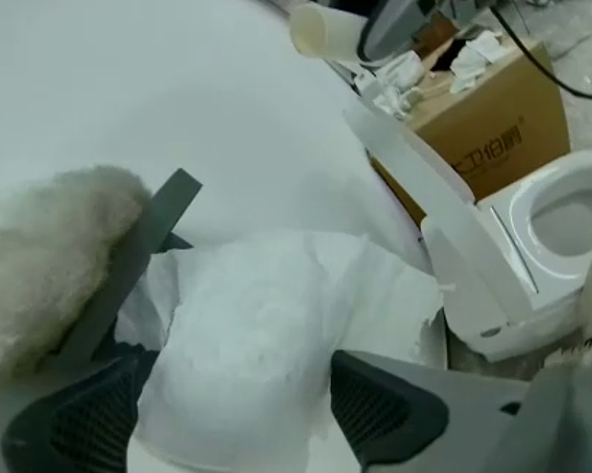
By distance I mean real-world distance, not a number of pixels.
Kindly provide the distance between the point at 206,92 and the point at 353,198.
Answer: 16.0 inches.
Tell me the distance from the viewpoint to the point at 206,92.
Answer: 12.9 inches.
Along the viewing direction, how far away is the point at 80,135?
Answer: 5.9 inches.
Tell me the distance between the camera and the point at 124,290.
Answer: 2.8 inches.
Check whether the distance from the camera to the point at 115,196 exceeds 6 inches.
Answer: No.
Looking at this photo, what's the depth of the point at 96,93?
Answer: 7.0 inches.
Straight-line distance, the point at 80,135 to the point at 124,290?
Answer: 8.6 inches.
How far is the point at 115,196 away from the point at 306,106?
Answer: 25.9 inches.
